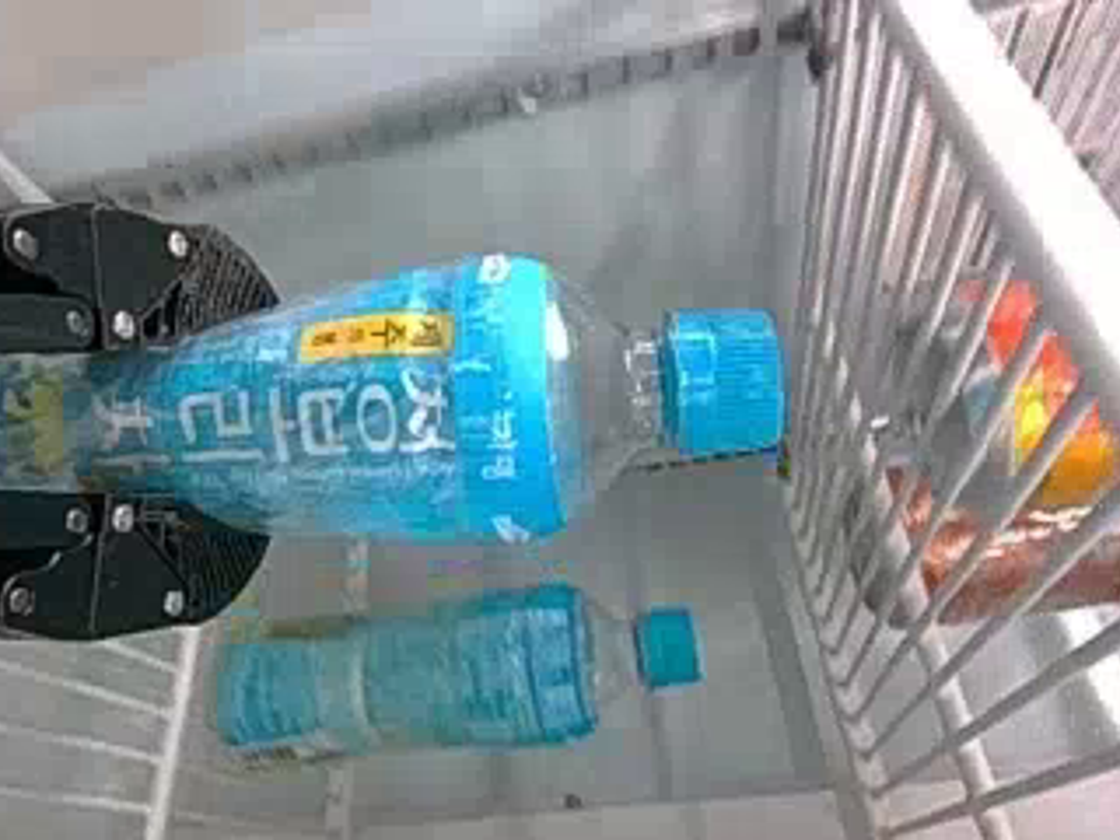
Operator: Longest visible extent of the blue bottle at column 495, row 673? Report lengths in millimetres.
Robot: 197
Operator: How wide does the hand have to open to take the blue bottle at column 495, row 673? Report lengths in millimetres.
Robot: 54
